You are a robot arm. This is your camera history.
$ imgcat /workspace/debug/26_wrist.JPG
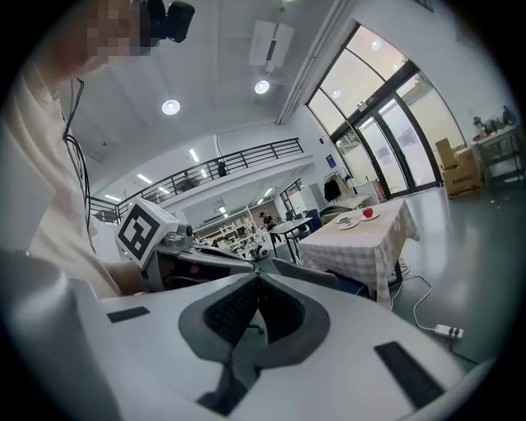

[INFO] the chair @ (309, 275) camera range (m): 0.5
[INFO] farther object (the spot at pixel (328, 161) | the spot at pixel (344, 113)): spot at pixel (328, 161)
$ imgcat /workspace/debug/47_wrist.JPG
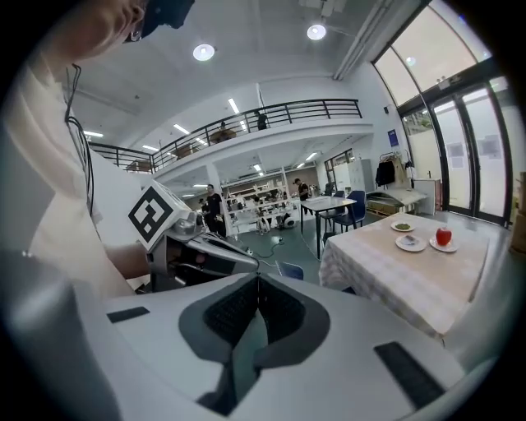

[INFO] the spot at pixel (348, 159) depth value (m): 4.6
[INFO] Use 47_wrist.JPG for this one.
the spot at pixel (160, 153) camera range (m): 3.8
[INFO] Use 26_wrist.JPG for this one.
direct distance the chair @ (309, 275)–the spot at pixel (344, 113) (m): 4.7
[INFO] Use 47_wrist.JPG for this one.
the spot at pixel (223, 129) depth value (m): 3.6
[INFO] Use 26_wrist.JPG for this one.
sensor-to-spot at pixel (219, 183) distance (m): 3.7
